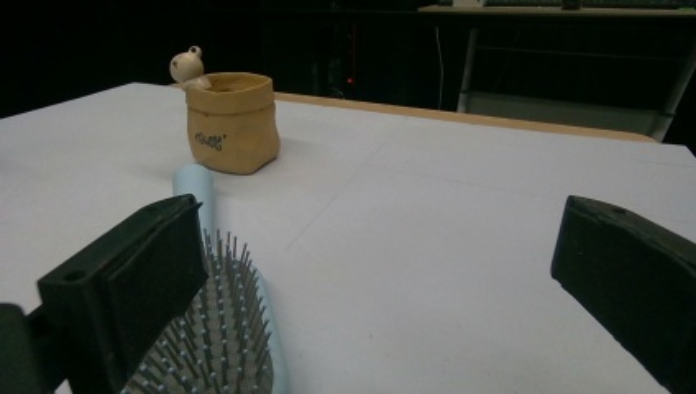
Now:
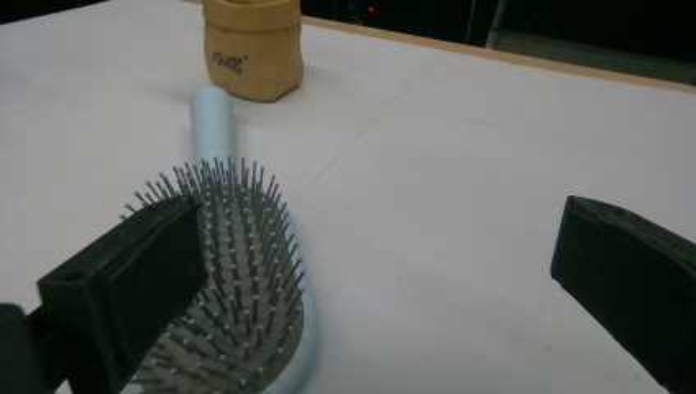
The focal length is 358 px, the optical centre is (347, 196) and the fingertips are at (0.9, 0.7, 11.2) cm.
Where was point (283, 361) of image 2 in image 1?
out of view
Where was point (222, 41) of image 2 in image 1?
[203, 124]
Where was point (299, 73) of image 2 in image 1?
[275, 146]
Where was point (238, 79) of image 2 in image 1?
[219, 156]
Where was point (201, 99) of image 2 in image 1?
[182, 176]
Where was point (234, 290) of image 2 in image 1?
[203, 354]
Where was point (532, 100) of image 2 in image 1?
[492, 157]
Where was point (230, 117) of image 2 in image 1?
[210, 191]
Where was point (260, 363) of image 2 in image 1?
out of view
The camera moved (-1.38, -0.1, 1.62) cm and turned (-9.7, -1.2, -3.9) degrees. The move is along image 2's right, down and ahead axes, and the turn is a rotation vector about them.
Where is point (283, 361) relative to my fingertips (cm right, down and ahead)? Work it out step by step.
Same point in image 1: out of view, so can't triangulate
Depth by eye ≈ 12.1 cm
Right of the camera = (x − centre x) × depth ÷ focal length = (283 − 347) × 12.1 ÷ 358 = -2.2 cm
Down from the camera = (y − centre y) × depth ÷ focal length = (361 − 196) × 12.1 ÷ 358 = 5.6 cm
From the fingertips = (right, down, depth) − fingertips = (-2.2, 5.6, 12.1) − (0.9, 0.7, 11.2) = (-3.1, 4.9, 0.9) cm
Would closing now pinch that exact spot? no
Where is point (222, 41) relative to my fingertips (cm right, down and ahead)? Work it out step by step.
Same point in image 1: (203, 124)
Lens distortion: small
Without the rotation = (203, 124) rotated by (9.7, 1.2, 3.9) degrees = (212, 49)
Parallax in x = 212 − 222 = -10 px
Pixels from centre = 212 − 347 = -135 px
Depth = (focal length × move right − pixels from centre × move ahead) ÷ parallax = (358 × (-1.38) − (-135) × 1.62) ÷ (-10) = (-494.04 − (-218.7)) ÷ (-10) = -275.34 ÷ (-10) = 27.5 cm
Right of the camera = (x − centre x) × depth ÷ focal length = (222 − 347) × 27.5 ÷ 358 = -9.6 cm
Down from the camera = (y − centre y) × depth ÷ focal length = (41 − 196) × 27.5 ÷ 358 = -11.9 cm
From the fingertips = (right, down, depth) − fingertips = (-9.6, -11.9, 27.5) − (0.9, 0.7, 11.2) = (-10.5, -12.6, 16.3) cm
Would closing now pinch that exact spot? no
